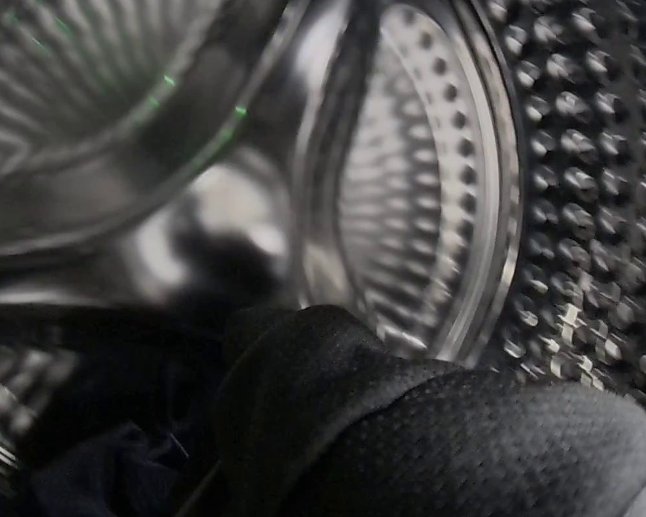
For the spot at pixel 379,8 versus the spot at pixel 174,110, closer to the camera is the spot at pixel 174,110.
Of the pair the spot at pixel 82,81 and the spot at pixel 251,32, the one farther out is the spot at pixel 251,32.
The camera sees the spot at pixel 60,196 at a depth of fourteen centimetres.
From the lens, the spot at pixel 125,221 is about fifteen centimetres away.
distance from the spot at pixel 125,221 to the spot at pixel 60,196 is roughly four centimetres
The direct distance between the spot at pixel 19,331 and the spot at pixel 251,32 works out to twenty-two centimetres.
